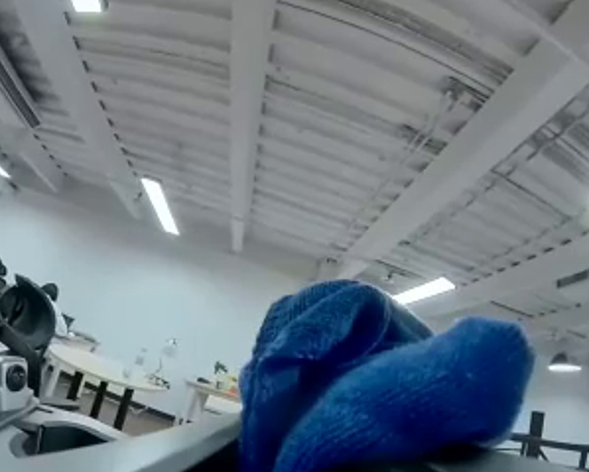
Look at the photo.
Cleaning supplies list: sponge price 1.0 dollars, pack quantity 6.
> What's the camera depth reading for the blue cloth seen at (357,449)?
0.06 m
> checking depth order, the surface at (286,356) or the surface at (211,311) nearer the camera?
The surface at (286,356)
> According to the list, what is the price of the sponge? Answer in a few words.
1.0 dollars
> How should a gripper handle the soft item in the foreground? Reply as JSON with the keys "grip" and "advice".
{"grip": "pinch a fold", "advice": "Close firmly on a raised fold and lift slowly, since the fabric is soft and changes shape."}
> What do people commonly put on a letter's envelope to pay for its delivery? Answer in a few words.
A postage stamp
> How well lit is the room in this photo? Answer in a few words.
Brightly lit by ceiling lights
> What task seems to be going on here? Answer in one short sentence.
A robot seems to be handling a piece of fabric.
